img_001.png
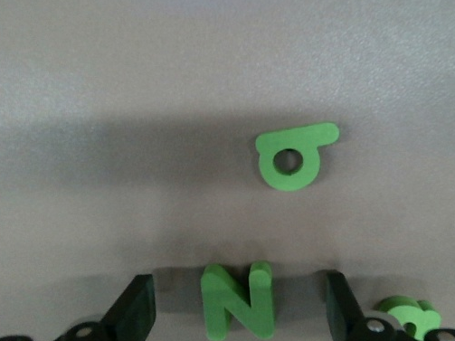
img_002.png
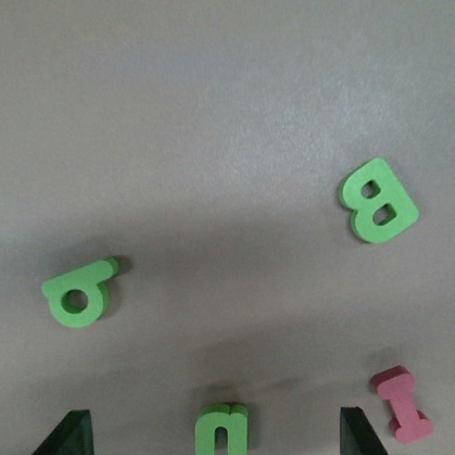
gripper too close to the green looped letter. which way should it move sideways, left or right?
right
